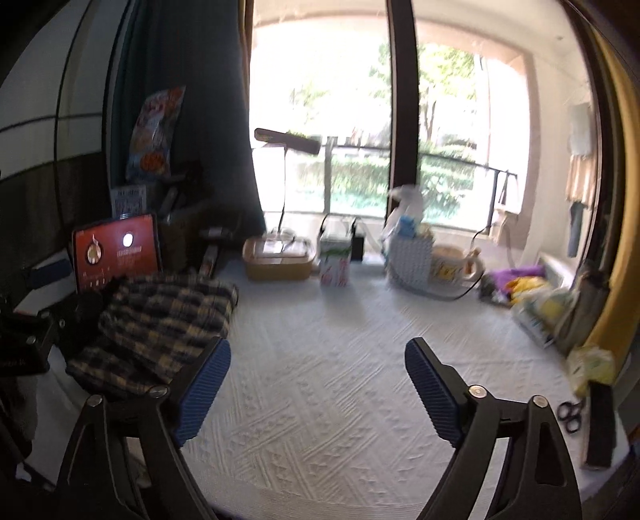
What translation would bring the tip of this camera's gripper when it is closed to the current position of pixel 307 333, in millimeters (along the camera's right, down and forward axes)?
(-20, 60, 265)

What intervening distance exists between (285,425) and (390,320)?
0.265 metres

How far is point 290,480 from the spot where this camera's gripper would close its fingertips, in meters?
0.175

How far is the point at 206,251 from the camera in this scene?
52.8 cm

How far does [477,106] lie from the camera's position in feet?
4.584

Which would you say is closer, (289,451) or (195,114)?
(289,451)

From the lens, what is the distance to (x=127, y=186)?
0.472 meters

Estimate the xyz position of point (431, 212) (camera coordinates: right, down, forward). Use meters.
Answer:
(0.995, -0.545, 1.972)

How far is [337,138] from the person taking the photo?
1.652 m

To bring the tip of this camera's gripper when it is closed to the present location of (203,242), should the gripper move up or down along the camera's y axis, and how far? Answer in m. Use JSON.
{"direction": "up", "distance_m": 0.112}

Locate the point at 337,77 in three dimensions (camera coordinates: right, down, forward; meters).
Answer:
(0.140, -1.480, 1.410)

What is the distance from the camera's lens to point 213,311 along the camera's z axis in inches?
14.31

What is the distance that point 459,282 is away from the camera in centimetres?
51.1

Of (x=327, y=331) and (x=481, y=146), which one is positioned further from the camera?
(x=481, y=146)

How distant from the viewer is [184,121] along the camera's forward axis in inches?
22.02

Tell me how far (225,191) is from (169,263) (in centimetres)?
23.3

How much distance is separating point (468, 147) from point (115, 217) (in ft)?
7.666

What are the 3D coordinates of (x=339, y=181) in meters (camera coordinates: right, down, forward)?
(0.177, -0.767, 1.924)

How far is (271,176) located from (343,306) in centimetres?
170.9

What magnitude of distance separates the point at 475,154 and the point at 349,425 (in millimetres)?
2253

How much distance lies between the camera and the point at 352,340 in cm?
37.8

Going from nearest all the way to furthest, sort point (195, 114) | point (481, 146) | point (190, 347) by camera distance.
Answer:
point (190, 347), point (195, 114), point (481, 146)

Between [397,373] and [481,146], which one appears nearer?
[397,373]

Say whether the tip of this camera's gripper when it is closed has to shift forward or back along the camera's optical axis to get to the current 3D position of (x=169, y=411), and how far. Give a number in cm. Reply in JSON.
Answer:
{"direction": "back", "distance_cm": 6.9}

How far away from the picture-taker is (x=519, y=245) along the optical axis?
1.657m

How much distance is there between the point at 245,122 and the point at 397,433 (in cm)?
63.6

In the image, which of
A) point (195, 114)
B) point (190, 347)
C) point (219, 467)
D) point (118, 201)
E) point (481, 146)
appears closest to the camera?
point (219, 467)
